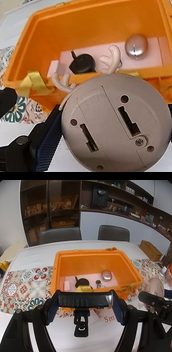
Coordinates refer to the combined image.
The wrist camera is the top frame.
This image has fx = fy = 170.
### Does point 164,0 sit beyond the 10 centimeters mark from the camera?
Yes.

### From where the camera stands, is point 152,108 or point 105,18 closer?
Point 152,108.

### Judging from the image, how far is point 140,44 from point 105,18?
9 centimeters.

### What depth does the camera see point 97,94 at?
9 centimeters.

